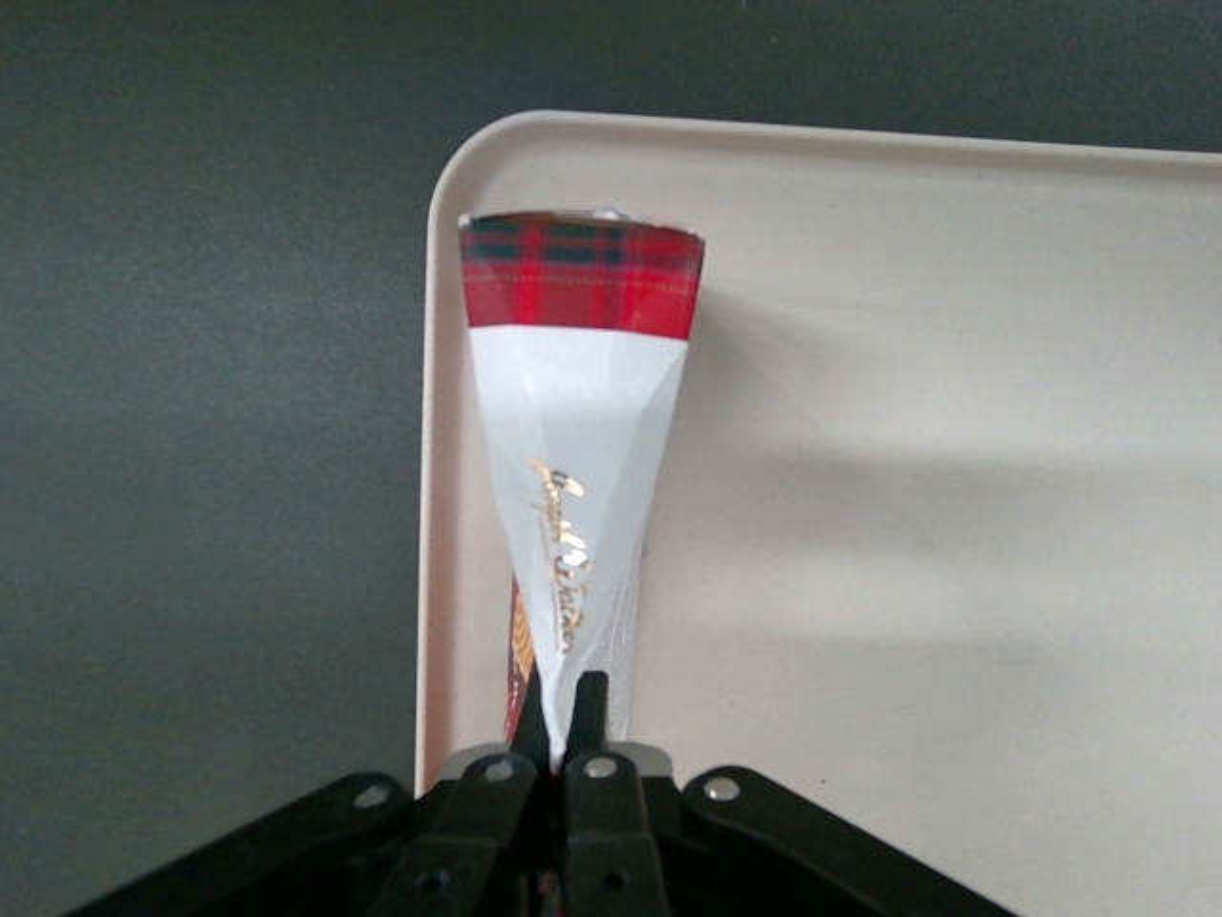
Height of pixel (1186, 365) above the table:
0 inches
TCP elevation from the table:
3 inches
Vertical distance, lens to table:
9 inches
